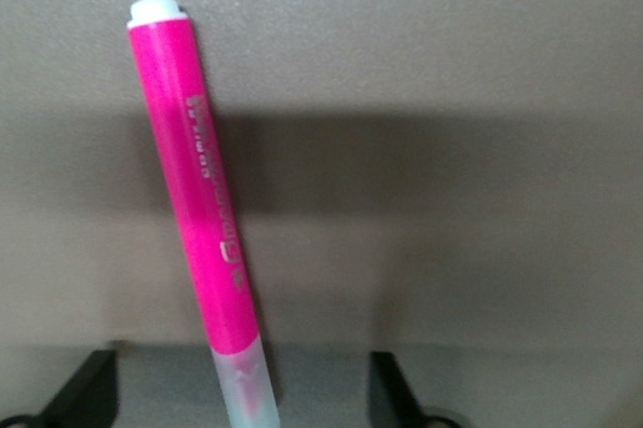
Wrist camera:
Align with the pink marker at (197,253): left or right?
left
